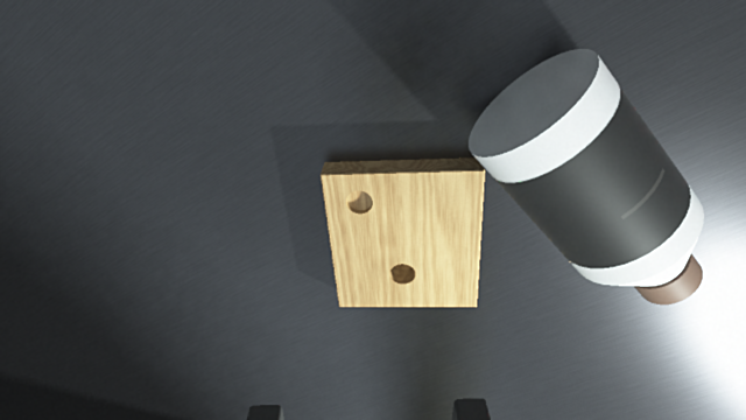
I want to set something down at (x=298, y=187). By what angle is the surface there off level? 0 degrees
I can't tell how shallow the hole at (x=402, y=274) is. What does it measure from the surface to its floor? 13 millimeters
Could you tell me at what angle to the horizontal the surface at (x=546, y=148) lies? 7 degrees
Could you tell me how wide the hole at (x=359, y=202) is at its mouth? 14 millimeters
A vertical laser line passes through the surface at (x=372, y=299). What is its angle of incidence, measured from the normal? 0 degrees
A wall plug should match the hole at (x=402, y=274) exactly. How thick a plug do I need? 15 millimeters
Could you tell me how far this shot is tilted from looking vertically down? 32 degrees
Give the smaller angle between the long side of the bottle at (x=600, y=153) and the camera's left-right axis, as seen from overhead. 47 degrees
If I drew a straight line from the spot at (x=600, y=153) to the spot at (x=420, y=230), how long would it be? 102 millimeters
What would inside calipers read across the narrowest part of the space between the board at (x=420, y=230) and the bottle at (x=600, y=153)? 9 millimeters
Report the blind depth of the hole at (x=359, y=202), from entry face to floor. 4 millimeters
